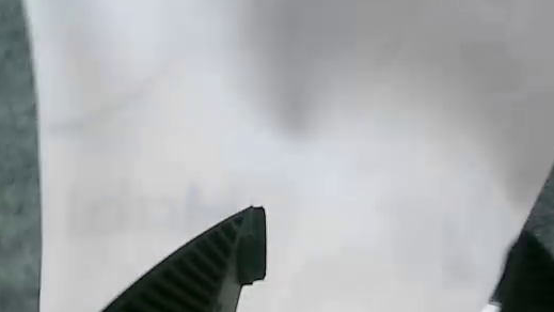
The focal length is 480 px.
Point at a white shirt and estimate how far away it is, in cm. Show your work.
Position in the image: (299, 79)
Opposite edges: (38, 118), (537, 196)
Span in pixels = sqrt((537 - 38)^2 + (196 - 118)^2) = 505 px
True span: about 17.3 cm
Depth = focal length * true span / span in pixels = 480 * 17.3 / 505 = 16.4 cm
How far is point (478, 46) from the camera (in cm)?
14.8
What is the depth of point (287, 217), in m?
0.174
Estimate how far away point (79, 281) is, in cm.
19.1
